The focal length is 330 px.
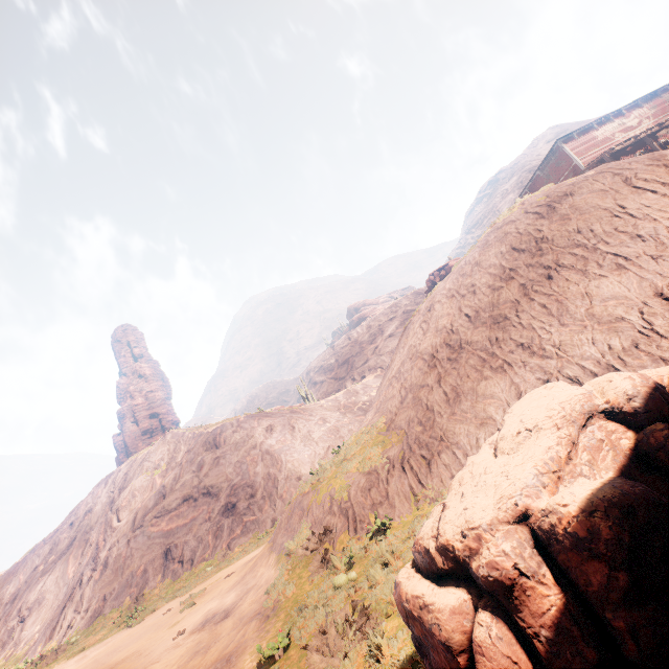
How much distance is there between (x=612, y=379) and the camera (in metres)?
4.11

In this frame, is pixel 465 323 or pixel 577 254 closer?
pixel 577 254

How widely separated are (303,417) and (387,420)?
69.0 feet

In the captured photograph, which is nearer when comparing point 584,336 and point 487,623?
point 487,623

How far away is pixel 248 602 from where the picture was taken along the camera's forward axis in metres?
10.3

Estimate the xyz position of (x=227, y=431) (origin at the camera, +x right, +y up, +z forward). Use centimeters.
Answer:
(-981, -885, 3062)

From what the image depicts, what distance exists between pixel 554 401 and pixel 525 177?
72.8 m

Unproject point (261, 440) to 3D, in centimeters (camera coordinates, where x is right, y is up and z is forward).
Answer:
(-646, -943, 2973)

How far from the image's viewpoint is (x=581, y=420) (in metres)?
3.79

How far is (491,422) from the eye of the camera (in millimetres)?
10070

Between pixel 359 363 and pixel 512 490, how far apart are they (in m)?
53.1

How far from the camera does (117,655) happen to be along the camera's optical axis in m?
12.4

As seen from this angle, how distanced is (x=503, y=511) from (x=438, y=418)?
28.7 ft

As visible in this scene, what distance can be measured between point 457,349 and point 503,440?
9472mm

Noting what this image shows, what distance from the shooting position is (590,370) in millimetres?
8812

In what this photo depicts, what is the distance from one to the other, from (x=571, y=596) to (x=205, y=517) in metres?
26.6

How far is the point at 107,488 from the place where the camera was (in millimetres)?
40938

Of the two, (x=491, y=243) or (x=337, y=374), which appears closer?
(x=491, y=243)

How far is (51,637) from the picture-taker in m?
22.1

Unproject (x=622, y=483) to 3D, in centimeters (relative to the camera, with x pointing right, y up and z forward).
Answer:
(260, -135, 302)

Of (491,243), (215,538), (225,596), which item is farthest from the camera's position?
(215,538)

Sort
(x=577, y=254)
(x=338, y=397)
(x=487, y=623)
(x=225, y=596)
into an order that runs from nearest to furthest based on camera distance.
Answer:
(x=487, y=623) < (x=577, y=254) < (x=225, y=596) < (x=338, y=397)

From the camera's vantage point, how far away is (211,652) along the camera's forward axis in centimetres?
809
